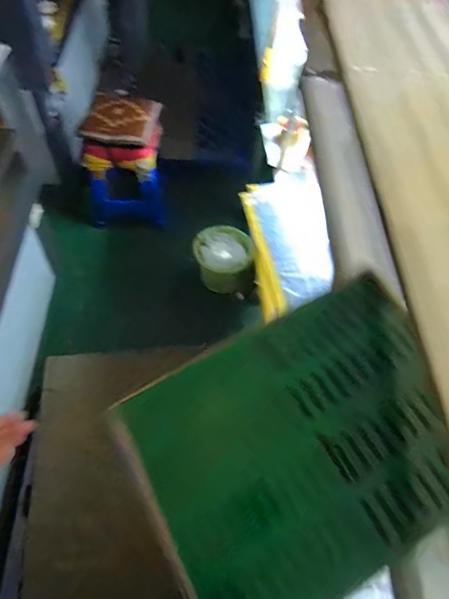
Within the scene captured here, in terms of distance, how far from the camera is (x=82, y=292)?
216.2cm

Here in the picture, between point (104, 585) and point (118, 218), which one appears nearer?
point (104, 585)

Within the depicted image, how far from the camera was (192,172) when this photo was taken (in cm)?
225.3

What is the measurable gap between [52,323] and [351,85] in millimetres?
1885

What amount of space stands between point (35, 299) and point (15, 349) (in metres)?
0.19

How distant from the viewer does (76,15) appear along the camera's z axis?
2.02 m

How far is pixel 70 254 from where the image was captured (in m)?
2.17

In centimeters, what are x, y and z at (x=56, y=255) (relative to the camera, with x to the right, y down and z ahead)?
(-89.5, -23.4, 216.3)

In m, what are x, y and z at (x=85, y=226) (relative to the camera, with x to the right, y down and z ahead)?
(-0.734, -0.385, 2.144)

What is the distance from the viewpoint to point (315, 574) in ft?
2.51

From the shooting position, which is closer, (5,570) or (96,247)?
(5,570)

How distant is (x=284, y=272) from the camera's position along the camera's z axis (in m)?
1.08

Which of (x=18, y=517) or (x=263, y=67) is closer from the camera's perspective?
(x=18, y=517)

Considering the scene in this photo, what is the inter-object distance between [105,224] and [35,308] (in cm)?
77.0

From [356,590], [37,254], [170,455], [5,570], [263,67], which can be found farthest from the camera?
[263,67]

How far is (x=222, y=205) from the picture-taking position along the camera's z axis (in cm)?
222.1

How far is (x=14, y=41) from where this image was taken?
148.4 cm

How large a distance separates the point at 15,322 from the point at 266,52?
1.37 meters

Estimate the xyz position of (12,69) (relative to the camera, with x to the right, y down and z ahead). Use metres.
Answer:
(-0.797, -0.864, 1.520)

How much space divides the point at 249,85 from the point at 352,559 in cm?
205.5

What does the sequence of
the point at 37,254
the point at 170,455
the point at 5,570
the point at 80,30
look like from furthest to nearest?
1. the point at 80,30
2. the point at 37,254
3. the point at 5,570
4. the point at 170,455

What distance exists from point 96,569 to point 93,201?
1568mm

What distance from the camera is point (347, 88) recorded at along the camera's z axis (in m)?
0.72
